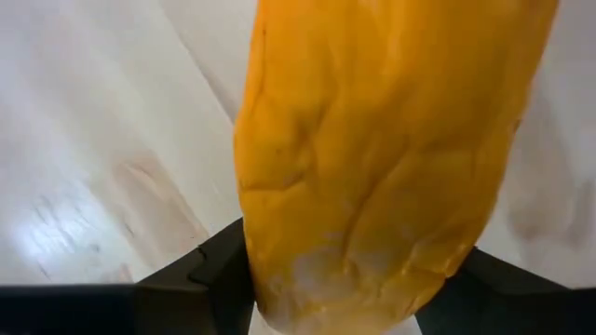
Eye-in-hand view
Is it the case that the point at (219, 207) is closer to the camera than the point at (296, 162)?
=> nope
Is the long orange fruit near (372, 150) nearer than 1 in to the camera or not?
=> nope
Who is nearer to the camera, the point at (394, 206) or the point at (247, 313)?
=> That's the point at (394, 206).
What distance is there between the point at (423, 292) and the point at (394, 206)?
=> That's roughly 1 in.
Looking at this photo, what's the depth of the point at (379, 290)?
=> Maybe 3 in.
